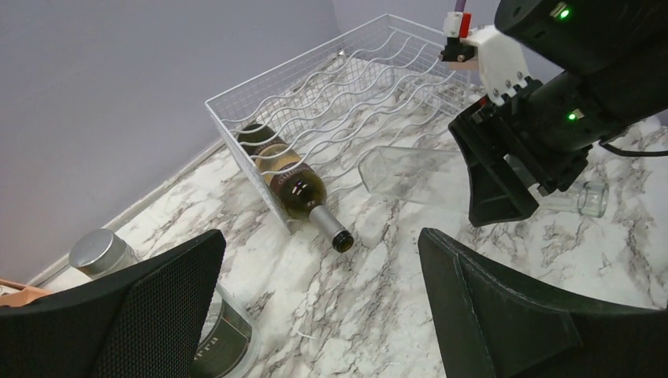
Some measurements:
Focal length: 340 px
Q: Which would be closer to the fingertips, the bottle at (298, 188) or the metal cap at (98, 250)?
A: metal cap
